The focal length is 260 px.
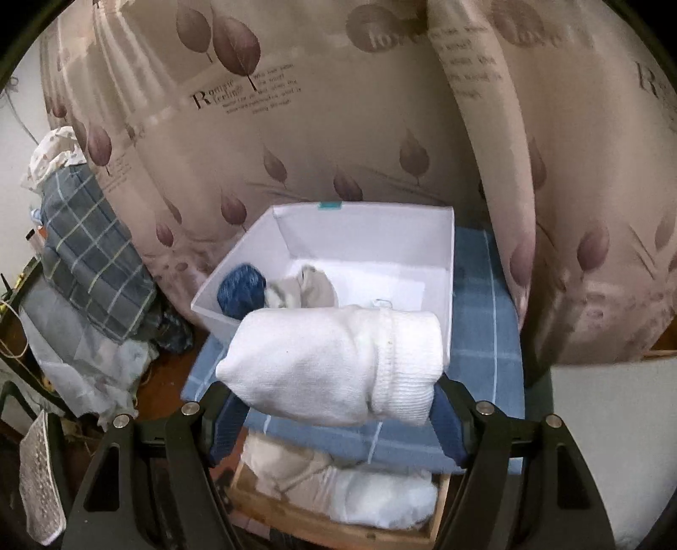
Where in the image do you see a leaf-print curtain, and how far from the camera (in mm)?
[339, 126], 394 mm

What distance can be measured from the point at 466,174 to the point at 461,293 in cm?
21.9

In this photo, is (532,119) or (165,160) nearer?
(532,119)

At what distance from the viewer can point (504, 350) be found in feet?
0.915

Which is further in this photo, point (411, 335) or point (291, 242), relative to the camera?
point (291, 242)

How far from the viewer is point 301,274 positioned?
0.380m

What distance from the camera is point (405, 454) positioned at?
225mm

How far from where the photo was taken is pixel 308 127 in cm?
41.3

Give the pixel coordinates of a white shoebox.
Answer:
(449, 262)

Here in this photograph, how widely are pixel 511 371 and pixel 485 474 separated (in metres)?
0.284

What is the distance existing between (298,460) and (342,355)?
0.435 metres

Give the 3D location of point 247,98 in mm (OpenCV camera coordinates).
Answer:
(-170, -355, 376)

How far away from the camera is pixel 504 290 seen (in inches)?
13.41

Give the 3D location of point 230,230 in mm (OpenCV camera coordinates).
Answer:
(-274, -144, 619)

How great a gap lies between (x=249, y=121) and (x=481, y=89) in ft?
1.407

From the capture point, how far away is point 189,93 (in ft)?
1.209

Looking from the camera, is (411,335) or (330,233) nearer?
(411,335)

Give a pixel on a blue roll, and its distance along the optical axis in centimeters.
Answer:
(241, 287), 32.8 centimeters

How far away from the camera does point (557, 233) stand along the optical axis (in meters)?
0.312

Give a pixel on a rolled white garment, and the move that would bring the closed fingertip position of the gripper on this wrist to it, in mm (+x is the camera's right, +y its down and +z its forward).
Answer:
(334, 364), offset (-2, -10, -43)

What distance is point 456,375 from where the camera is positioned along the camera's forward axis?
27.8 cm
